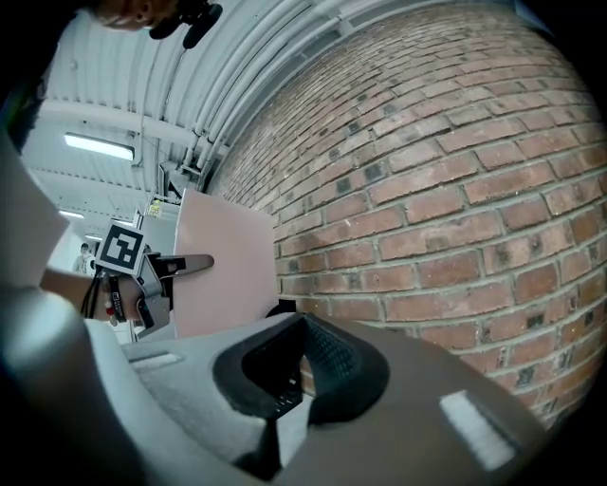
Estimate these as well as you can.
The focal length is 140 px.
Which sits further from the lens, pixel 358,277 or pixel 172,260? I think pixel 358,277.
What's the depth to the pink folder located at 223,276, in cm? Maybe 26.1 centimetres.
Please identify which of pixel 258,263 and pixel 386,217 is nearest the camera. Pixel 386,217.
Which is further into the scene, pixel 266,134 or pixel 243,288? Pixel 266,134 is the more distant one.
Give me the depth of pixel 353,293. I need it in cm. It's roughly 29.3 centimetres from the lens.
Please estimate how far pixel 386,217 lies from pixel 358,277. I need it in cm. Straight line: 13.8 centimetres.
